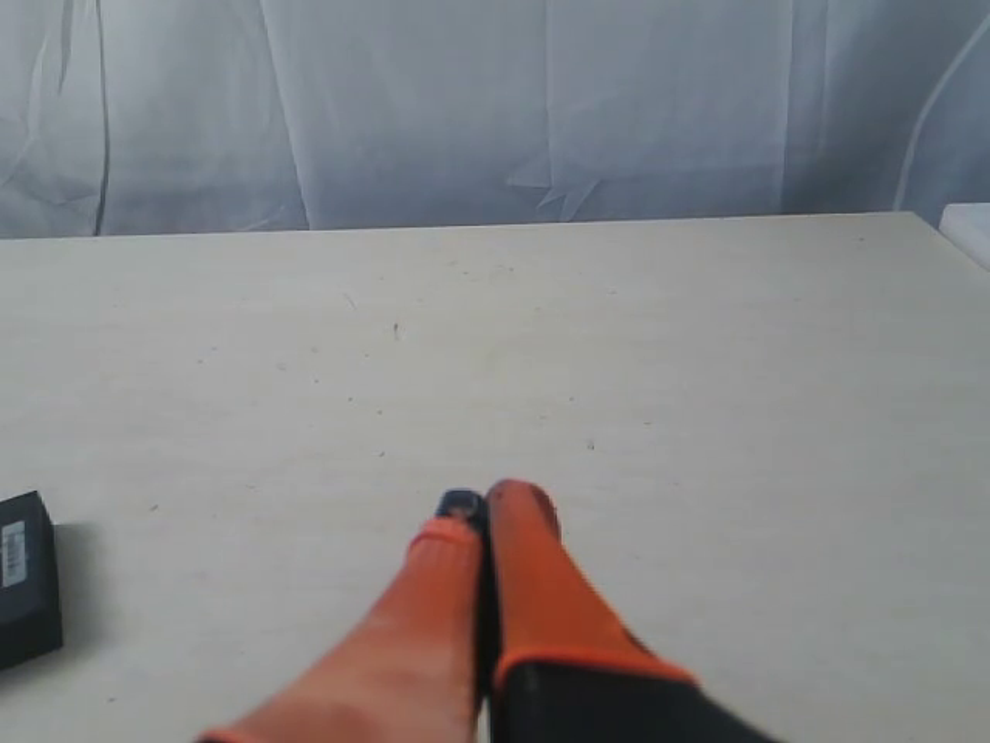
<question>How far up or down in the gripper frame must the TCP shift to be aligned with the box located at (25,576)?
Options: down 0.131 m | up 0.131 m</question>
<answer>down 0.131 m</answer>
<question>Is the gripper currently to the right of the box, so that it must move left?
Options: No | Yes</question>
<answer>Yes</answer>
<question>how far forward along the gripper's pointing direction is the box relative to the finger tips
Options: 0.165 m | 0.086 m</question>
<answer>0.165 m</answer>
